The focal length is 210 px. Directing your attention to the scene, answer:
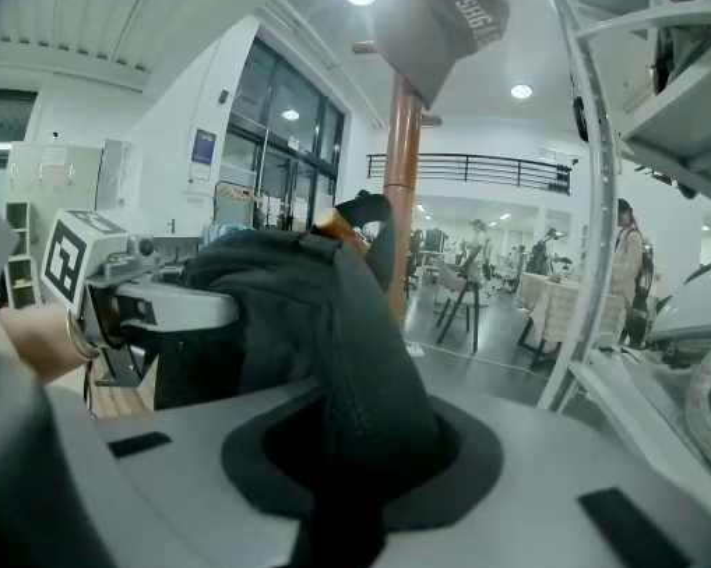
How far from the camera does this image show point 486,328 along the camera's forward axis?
7.173 ft

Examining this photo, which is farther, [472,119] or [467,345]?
[472,119]

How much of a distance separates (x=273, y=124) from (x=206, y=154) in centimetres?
170.8

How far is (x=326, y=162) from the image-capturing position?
4777mm

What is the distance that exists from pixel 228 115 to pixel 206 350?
3.675 metres

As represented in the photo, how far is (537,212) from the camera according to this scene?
393.5 centimetres

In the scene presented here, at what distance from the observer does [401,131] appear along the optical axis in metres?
0.171

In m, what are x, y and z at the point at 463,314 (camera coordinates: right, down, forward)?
(1.418, 0.420, 2.590)

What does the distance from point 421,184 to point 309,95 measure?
139.53 inches

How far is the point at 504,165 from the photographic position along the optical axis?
13.341 feet

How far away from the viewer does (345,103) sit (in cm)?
432.9

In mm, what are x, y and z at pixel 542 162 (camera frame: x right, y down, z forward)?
(4533, -2901, 3558)

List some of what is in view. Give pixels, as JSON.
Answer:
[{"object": "grey cap", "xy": [450, 9]}, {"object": "low peg", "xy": [334, 218]}]

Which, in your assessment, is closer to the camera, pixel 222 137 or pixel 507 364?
pixel 507 364

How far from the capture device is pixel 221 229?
2.012 m

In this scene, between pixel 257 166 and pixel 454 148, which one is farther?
pixel 454 148

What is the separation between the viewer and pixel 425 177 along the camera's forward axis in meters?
4.985

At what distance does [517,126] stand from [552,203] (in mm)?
2116
